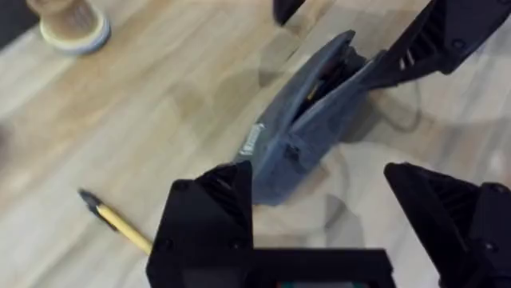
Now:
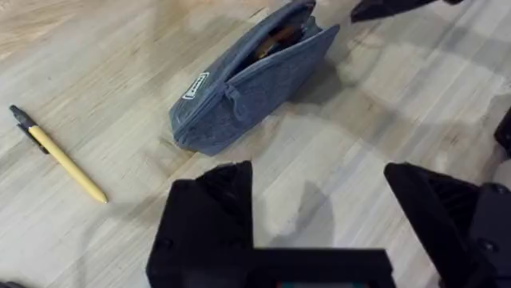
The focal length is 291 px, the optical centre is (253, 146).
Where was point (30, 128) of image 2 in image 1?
[98, 208]
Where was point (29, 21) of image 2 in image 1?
[86, 106]
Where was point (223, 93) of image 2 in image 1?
[287, 143]
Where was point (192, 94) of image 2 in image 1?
[250, 147]
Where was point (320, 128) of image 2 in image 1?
[382, 157]
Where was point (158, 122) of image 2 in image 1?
hidden
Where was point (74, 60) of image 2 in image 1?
[130, 135]
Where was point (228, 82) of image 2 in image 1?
[291, 131]
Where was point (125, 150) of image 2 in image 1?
hidden
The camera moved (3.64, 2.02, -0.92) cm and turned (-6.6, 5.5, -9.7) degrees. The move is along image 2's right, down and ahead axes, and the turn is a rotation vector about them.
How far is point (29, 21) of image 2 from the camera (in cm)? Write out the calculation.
In image 1: (86, 106)
Lens distortion: small
Without the rotation = (86, 106) rotated by (6.6, -5.5, 9.7) degrees = (54, 35)
Shift in x = 54 - 29 = 25 px
Pixels from centre = 54 - 253 = -199 px
Depth = (focal length * move right - pixels from centre * move ahead) / shift = (291 * 3.64 - (-199) * (-0.92)) / 25 = (1059.24 - 183.08) / 25 = 876.16 / 25 = 35.0 cm
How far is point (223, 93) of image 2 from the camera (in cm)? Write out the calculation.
In image 1: (287, 143)
Lens distortion: small
Without the rotation = (287, 143) rotated by (6.6, -5.5, 9.7) degrees = (262, 113)
Shift in x = 262 - 223 = 39 px
Pixels from centre = 262 - 253 = 9 px
Depth = (focal length * move right - pixels from centre * move ahead) / shift = (291 * 3.64 - 9 * (-0.92)) / 39 = (1059.24 - (-8.28)) / 39 = 1067.52 / 39 = 27.4 cm
